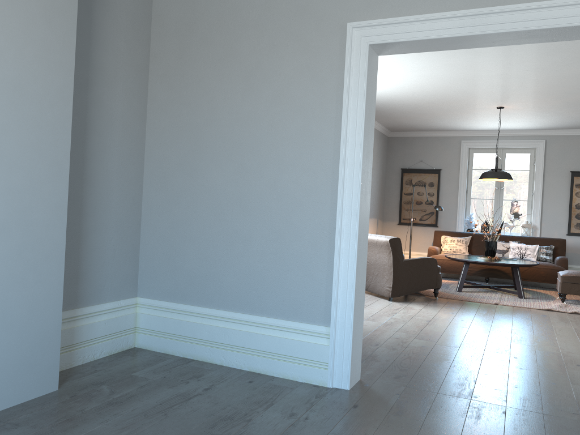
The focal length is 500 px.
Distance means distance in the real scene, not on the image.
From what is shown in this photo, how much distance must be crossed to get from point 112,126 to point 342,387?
2263 millimetres

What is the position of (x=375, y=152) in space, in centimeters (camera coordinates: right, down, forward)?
(162, -117, 946)

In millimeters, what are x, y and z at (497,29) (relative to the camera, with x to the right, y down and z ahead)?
(1112, -988, 2690)

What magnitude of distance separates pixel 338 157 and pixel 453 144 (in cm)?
730

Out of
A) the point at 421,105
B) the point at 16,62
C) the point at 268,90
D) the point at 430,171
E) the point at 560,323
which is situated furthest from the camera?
the point at 430,171

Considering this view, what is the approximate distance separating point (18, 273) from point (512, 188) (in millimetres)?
8774

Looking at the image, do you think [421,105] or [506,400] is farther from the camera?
[421,105]

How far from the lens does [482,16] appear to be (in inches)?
107

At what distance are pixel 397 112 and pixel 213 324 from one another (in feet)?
19.2

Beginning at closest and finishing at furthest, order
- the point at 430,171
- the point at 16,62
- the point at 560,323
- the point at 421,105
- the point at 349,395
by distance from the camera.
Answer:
the point at 16,62 → the point at 349,395 → the point at 560,323 → the point at 421,105 → the point at 430,171

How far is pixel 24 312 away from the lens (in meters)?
2.54

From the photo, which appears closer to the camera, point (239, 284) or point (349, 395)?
point (349, 395)

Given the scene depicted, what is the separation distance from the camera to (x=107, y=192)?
339 centimetres

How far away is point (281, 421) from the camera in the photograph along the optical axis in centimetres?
252

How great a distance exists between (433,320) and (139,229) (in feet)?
10.2

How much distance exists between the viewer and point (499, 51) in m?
4.99

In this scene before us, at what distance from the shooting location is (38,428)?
7.51 ft

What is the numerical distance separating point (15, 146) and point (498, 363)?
11.4 ft

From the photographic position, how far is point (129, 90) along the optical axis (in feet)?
11.6

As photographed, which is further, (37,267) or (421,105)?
(421,105)

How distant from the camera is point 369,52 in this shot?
3002 mm

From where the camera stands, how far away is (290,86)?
10.5ft

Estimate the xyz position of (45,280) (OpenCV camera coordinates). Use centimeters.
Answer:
(-129, 35, 265)
